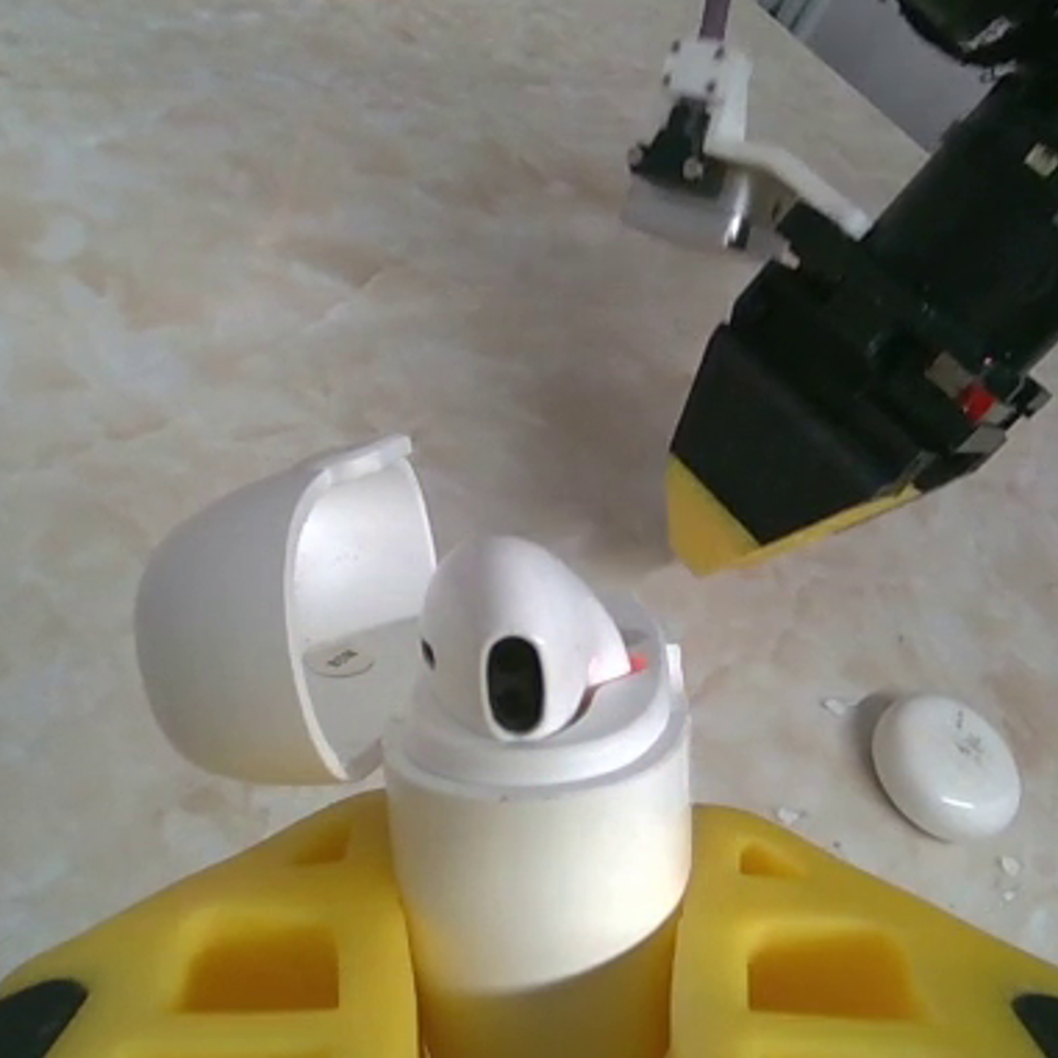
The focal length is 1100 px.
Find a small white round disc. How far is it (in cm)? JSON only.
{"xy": [942, 767], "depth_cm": 34.0}
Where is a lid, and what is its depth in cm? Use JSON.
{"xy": [284, 601], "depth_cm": 6.8}
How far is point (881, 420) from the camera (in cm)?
26.4
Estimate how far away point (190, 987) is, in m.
0.068
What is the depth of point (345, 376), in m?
0.385
